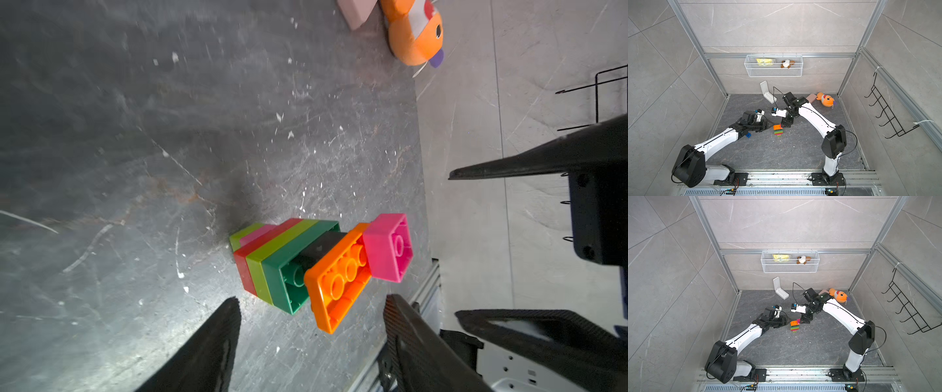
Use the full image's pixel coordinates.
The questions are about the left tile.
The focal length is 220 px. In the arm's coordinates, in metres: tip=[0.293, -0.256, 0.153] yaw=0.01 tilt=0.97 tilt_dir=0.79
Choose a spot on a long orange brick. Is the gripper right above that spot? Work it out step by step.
Long orange brick: at (340, 281)
Spot straight below the gripper: (197, 268)
Error right in the image ~ 0.034 m
Error up in the image ~ 0.005 m (measured in the arm's xy plane; from this camera angle, the point appears below the landing spot)
Image right, in the arm's axes = (cos(yaw), sin(yaw)) = (cos(0.01), sin(0.01)) = (1.000, 0.010)
Image up, in the arm's axes = (-sin(yaw), cos(yaw)) = (-0.010, 1.000)
Move = error right * image right + error up * image up = 0.034 * (1.000, 0.010) + 0.005 * (-0.010, 1.000) = (0.034, 0.005) m
New position = tip + move = (0.293, -0.256) + (0.034, 0.005) = (0.327, -0.251) m
Distance to move = sqrt(0.034**2 + 0.005**2) = 0.034 m
Lined up (within 0.02 m)? 0.034 >= 0.02, so no
